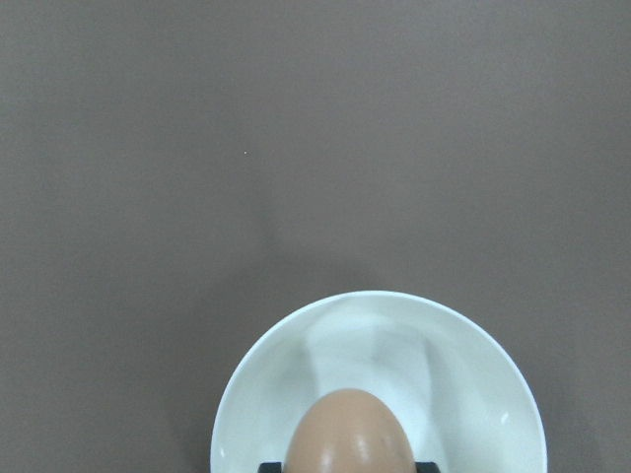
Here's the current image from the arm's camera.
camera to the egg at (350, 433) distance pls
152 millimetres
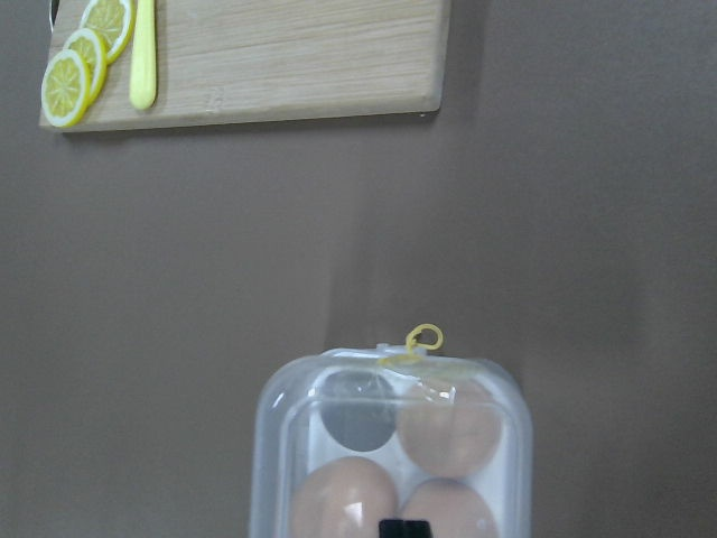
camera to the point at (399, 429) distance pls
214 millimetres
